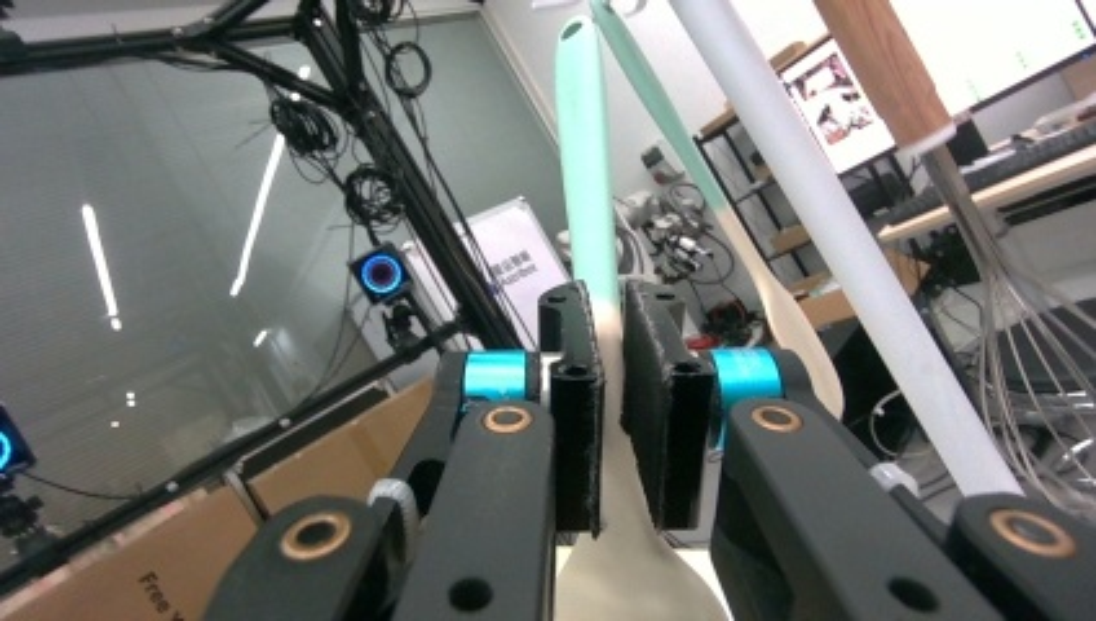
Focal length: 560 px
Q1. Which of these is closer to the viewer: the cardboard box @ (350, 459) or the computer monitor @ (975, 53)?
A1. The computer monitor.

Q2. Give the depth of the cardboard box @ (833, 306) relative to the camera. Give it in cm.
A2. The cardboard box @ (833, 306) sits about 242.6 cm away.

